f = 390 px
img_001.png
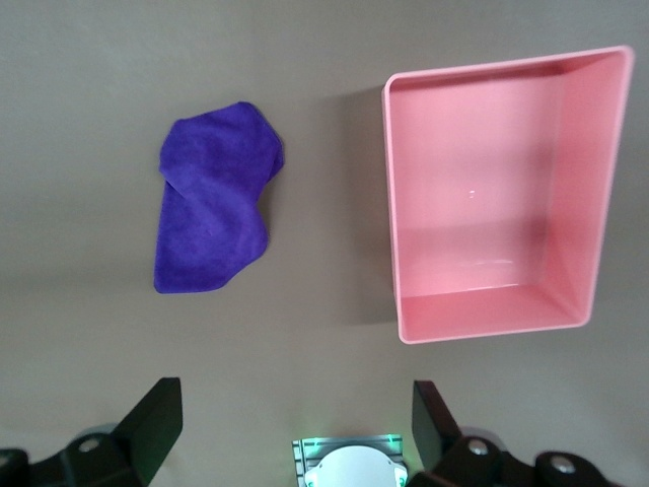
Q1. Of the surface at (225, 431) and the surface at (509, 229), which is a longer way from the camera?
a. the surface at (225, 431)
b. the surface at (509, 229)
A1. a.

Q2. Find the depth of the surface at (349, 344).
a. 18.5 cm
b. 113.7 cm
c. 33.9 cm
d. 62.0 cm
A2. d.

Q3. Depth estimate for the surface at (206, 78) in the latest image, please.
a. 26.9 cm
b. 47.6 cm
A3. b.

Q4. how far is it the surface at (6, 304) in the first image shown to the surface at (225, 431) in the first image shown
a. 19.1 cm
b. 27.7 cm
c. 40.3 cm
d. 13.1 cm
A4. c.

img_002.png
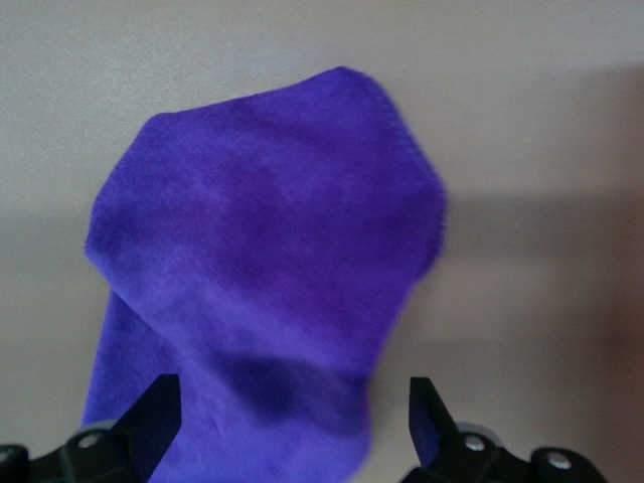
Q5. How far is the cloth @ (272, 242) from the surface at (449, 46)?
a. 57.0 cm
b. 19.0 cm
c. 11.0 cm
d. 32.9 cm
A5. c.

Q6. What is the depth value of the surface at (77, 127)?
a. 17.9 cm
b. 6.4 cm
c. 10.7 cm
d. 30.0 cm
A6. a.

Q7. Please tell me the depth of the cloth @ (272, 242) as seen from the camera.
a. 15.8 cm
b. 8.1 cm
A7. a.

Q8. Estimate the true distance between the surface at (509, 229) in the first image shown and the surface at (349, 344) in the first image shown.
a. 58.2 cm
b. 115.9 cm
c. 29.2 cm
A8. c.

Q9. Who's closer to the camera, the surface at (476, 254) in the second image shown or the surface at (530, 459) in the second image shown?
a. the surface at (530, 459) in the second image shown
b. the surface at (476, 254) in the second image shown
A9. a.

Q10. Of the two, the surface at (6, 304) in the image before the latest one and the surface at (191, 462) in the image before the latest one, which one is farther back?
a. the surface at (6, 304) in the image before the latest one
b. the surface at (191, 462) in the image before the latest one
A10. b.

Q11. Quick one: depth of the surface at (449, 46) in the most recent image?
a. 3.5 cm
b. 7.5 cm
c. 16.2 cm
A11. c.

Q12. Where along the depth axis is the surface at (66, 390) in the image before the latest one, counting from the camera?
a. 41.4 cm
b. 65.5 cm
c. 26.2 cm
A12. b.

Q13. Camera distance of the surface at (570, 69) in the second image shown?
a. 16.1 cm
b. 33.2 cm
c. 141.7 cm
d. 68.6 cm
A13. a.

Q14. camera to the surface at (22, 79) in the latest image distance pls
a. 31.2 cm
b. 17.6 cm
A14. b.

